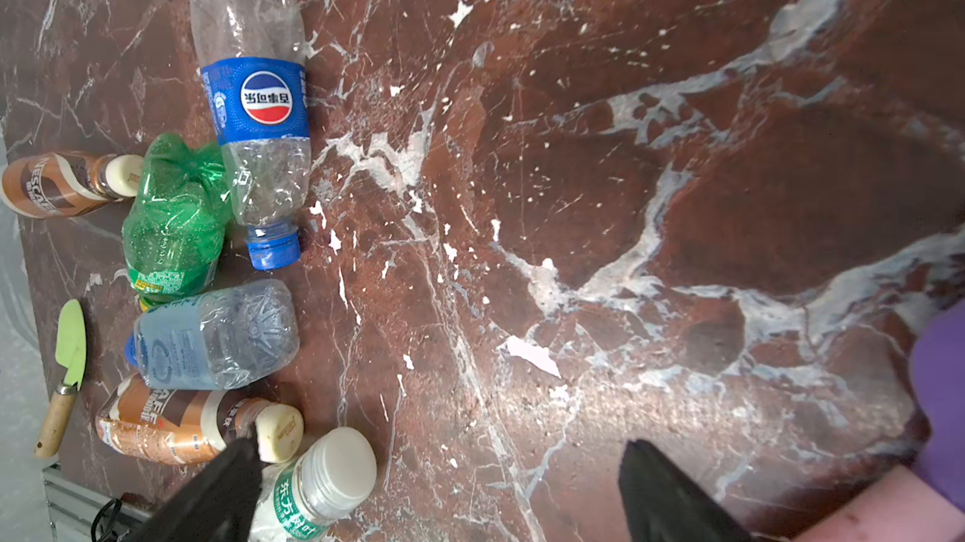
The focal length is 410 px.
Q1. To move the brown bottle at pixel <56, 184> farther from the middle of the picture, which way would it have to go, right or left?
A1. left

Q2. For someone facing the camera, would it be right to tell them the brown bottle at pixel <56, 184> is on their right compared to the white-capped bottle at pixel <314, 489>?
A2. yes

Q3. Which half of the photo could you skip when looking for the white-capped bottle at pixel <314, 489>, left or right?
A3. right

